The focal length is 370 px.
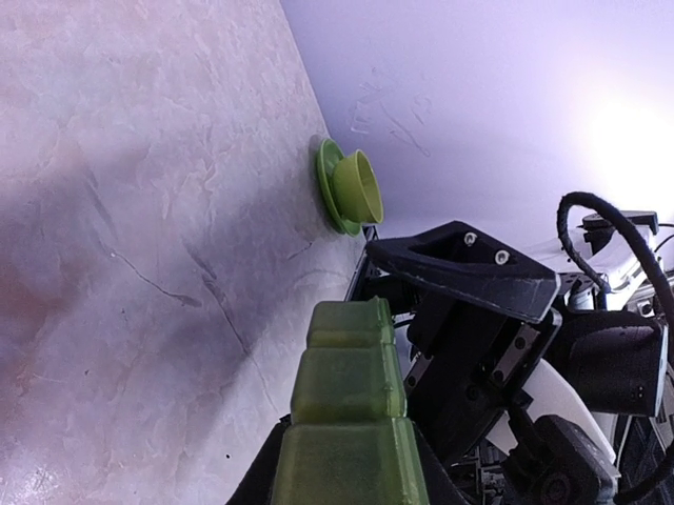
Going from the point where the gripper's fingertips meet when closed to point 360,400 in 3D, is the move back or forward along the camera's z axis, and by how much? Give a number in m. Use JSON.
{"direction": "back", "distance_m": 0.024}

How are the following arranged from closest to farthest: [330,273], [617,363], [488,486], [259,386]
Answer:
1. [617,363]
2. [259,386]
3. [330,273]
4. [488,486]

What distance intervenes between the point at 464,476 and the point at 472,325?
3614mm

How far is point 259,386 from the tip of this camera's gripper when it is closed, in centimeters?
18.9

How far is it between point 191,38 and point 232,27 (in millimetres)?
96

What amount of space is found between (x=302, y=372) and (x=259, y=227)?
0.840 feet

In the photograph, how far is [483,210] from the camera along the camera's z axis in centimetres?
68.9

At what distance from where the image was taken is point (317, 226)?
455 millimetres

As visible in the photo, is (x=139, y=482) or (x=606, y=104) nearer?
(x=139, y=482)

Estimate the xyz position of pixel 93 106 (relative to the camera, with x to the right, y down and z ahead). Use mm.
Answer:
(-138, -82, 167)

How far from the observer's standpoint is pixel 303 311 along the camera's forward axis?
0.370 m

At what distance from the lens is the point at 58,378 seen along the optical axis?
0.122 metres

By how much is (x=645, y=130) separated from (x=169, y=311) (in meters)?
0.835

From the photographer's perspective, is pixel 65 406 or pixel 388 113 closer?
pixel 65 406

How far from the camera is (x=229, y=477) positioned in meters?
0.203

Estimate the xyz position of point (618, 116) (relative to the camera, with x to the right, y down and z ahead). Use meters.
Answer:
(0.543, -0.265, 0.543)

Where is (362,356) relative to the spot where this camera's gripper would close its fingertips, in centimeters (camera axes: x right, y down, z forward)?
(0.4, -2.6, -0.9)

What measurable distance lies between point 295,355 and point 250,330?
72mm

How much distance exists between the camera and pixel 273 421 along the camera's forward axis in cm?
26.8

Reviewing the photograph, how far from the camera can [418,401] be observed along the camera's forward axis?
182mm

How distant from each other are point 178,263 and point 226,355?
71 millimetres

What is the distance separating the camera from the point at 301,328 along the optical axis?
13.96 inches

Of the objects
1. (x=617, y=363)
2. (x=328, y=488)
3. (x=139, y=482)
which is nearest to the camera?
(x=328, y=488)

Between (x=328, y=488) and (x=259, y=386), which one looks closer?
(x=328, y=488)

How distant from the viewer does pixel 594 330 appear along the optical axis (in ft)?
0.621

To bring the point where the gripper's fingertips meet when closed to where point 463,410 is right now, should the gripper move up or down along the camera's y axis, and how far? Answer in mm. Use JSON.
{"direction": "down", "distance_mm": 26}

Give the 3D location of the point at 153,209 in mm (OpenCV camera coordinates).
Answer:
(-112, -26, 205)
